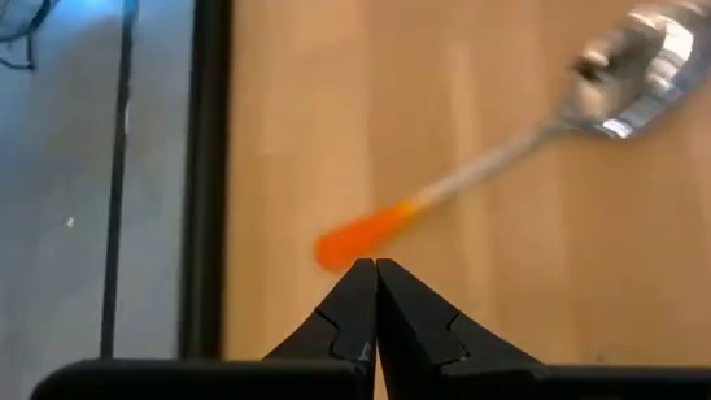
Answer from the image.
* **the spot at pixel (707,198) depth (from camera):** 17.1cm.
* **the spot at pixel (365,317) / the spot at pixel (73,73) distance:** 211.8cm.
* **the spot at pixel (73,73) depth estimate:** 172.3cm.
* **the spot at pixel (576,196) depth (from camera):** 19.0cm.
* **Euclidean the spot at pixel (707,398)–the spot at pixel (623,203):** 17.0cm.
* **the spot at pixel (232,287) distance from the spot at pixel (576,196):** 19.4cm.
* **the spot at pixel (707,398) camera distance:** 3.5cm.
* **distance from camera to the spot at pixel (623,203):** 18.2cm.
